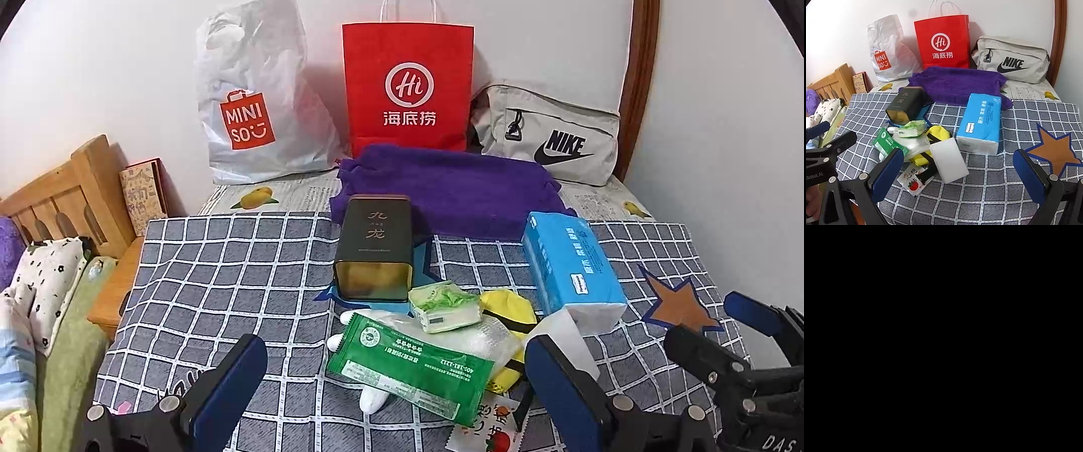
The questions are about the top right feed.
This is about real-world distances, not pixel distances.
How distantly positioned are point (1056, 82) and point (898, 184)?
34.46 inches

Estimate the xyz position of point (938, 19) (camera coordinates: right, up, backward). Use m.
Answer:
(-0.037, 0.386, -0.434)

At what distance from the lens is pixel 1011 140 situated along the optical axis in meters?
0.28

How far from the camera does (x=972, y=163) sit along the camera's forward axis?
0.840 feet

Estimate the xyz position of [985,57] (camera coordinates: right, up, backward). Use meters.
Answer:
(0.171, 0.236, -0.496)

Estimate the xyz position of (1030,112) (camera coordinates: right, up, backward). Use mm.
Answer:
(264, 1, -331)

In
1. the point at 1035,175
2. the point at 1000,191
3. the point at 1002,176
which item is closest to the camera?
the point at 1035,175

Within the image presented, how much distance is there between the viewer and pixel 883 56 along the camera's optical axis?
50.0 centimetres

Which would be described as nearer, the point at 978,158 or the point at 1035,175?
the point at 1035,175

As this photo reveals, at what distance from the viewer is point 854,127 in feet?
1.32

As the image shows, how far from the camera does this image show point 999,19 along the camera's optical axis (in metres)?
0.47

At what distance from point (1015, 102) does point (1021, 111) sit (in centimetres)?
4.3

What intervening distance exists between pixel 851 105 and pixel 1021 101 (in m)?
0.73

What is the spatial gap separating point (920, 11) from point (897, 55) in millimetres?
288

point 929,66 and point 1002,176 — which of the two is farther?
point 929,66

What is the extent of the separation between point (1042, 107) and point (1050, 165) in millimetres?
210

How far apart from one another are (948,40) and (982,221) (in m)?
0.60

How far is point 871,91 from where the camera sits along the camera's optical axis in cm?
59.3

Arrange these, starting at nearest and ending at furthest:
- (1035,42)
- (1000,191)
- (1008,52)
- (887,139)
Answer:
1. (1000,191)
2. (887,139)
3. (1008,52)
4. (1035,42)

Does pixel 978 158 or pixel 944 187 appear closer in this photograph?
pixel 944 187

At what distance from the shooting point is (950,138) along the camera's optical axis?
252 millimetres

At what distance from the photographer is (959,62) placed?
0.55 meters

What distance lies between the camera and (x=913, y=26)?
57.4 cm
